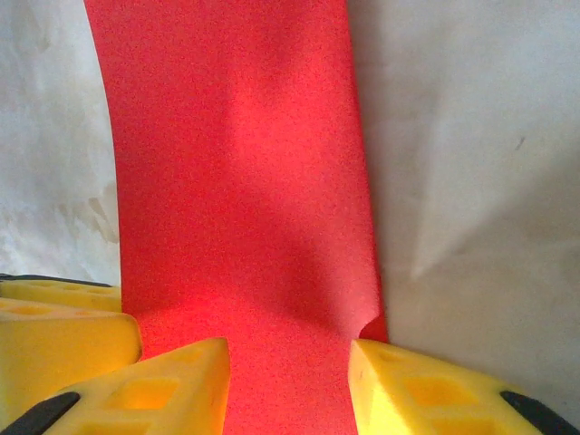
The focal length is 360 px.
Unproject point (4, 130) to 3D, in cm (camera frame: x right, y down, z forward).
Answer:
(-16.3, -5.2, 20.1)

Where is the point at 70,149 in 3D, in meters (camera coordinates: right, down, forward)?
(-0.099, -0.032, 0.159)

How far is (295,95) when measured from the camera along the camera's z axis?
0.083 m

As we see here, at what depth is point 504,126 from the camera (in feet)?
0.201

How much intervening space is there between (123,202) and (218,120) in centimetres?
5.6

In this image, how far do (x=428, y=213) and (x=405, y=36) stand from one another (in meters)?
0.034

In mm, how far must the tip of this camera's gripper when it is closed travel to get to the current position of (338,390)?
17

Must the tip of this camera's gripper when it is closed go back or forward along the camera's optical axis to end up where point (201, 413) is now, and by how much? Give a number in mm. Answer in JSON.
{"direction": "back", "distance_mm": 26}

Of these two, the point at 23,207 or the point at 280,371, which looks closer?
the point at 280,371

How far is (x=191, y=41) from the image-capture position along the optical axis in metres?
0.097

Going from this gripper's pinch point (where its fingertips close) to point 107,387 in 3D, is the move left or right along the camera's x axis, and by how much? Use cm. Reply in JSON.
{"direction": "left", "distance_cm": 3.5}

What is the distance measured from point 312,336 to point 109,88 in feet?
0.356

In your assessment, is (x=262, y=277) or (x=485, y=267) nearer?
(x=485, y=267)

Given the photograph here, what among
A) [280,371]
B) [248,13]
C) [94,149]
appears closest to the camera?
[248,13]

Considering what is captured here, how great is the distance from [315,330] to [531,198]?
60mm

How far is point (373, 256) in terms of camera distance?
0.082 metres

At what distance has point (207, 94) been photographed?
9.9 centimetres

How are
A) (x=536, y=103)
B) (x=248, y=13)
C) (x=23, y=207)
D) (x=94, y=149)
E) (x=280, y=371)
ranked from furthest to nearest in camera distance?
(x=23, y=207) → (x=94, y=149) → (x=280, y=371) → (x=248, y=13) → (x=536, y=103)

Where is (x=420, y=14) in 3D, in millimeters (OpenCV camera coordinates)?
(24, -38, 64)

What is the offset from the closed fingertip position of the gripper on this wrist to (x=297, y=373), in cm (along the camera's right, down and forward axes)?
(0.2, 0.9, 1.1)

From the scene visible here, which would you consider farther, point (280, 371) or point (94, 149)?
point (94, 149)

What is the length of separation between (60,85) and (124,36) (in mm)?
57

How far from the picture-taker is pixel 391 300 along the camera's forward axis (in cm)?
8.3

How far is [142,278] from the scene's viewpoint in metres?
0.130

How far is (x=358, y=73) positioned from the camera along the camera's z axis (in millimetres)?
74

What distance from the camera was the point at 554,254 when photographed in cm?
6.2
